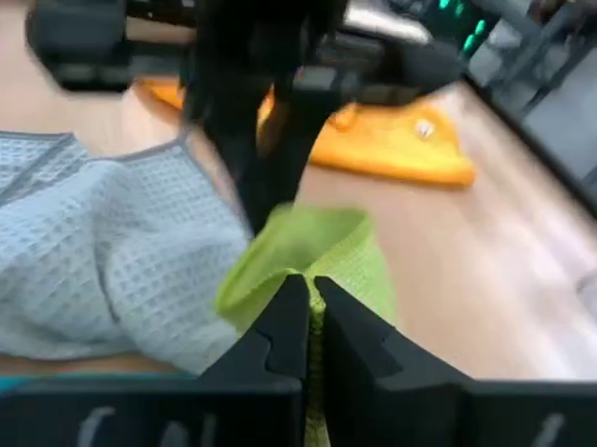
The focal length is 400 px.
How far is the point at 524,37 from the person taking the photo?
289.9 centimetres

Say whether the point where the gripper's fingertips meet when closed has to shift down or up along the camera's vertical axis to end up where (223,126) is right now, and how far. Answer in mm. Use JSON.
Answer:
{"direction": "up", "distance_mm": 60}

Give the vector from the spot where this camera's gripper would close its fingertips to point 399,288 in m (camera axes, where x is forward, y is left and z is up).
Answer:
(0.224, -0.078, -0.034)

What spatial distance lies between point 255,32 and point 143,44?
4.4cm

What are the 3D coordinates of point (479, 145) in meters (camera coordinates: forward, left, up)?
(0.567, -0.247, 0.107)

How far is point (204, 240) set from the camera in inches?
9.53

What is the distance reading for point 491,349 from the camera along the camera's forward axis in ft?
1.091

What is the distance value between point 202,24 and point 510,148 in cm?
56.3

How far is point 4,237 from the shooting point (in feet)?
0.606

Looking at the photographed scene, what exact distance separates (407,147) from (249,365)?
1.445ft

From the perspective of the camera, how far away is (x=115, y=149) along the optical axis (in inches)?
12.08

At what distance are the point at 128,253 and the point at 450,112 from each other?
21.03 inches

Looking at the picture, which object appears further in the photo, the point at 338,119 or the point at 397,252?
the point at 338,119

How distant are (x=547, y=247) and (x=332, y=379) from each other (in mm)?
472

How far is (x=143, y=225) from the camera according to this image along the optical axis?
10.15 inches

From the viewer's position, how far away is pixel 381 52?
7.25 inches

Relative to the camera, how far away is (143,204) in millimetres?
273

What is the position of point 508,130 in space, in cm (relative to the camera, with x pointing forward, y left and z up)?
(64.0, -32.2, 14.3)

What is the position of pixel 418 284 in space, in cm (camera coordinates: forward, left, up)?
(34.6, -10.0, -5.2)

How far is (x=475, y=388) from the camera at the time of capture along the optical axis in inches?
1.44

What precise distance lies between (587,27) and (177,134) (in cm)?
348.1

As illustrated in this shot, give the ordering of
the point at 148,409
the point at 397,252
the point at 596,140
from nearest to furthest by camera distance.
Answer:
the point at 148,409 → the point at 397,252 → the point at 596,140

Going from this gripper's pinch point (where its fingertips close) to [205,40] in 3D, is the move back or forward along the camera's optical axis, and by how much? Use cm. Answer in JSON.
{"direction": "forward", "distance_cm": 4.8}

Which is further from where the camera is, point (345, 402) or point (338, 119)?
point (338, 119)

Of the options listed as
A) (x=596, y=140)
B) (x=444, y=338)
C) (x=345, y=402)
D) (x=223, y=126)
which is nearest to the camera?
(x=345, y=402)

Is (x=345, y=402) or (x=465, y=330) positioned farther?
(x=465, y=330)

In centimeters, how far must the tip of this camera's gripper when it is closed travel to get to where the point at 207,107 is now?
9.6
